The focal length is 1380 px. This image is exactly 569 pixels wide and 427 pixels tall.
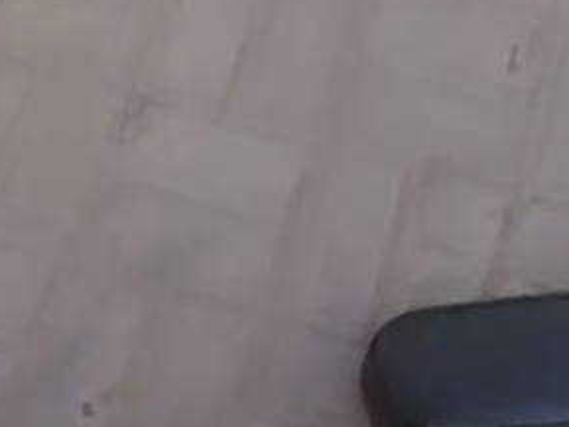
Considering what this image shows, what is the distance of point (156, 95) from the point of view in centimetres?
134.7

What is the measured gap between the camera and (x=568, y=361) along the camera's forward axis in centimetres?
118.8

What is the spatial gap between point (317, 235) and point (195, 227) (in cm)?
11.7

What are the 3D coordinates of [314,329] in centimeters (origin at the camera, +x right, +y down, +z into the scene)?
(2.6, 10.6, 126.1)

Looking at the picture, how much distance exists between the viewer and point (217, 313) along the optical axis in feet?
4.16

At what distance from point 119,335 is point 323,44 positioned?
381mm

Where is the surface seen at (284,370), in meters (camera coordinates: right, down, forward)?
(-0.001, 0.142, 1.248)

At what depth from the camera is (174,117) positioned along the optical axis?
1331 millimetres

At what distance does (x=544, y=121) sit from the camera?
4.380ft

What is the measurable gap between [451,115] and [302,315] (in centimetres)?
24.3

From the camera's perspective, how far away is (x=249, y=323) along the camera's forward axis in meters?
1.26

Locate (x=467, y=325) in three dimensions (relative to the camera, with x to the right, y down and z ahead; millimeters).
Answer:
(158, 98, 1217)

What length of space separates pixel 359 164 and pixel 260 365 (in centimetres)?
20.9

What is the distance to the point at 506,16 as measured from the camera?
1465mm

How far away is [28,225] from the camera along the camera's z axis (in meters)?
1.30

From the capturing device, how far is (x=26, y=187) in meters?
1.31

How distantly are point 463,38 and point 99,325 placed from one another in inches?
19.66

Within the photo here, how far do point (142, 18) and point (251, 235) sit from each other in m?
0.28
